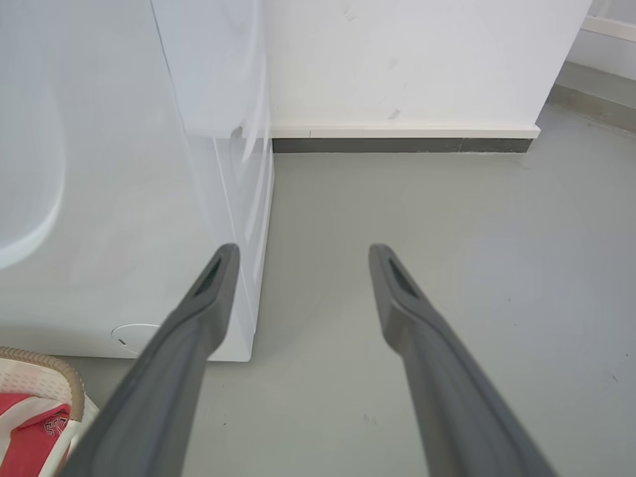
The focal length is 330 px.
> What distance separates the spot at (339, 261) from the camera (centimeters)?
64.1
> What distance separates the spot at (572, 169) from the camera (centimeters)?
86.3
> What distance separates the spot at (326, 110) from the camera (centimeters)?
82.9
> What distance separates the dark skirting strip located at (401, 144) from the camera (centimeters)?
88.2
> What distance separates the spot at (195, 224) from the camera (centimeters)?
26.6
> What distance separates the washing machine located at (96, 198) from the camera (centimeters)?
24.1
